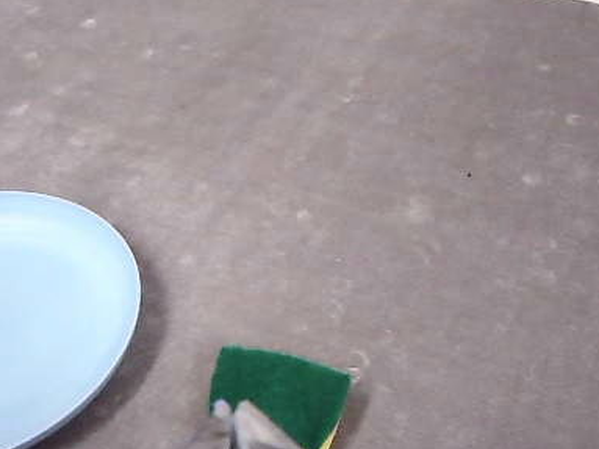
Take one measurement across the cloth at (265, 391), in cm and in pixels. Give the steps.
Physical span ≈ 6.5 cm
Opposite edges: (214, 372), (339, 419)
Span in pixels = √((339 − 214)² + (419 − 372)²) = 134 px
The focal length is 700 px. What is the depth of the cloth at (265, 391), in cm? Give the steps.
Distance from the camera = focal length × physical span ÷ span in pixels = 700 × 6.5 ÷ 134 = 34.0 cm
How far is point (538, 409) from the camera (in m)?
0.366
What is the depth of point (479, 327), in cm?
40.3
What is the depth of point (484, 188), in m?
0.483
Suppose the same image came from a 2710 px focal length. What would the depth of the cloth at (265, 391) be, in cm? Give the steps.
Distance from the camera = focal length × physical span ÷ span in pixels = 2710 × 6.5 ÷ 134 = 131.5 cm
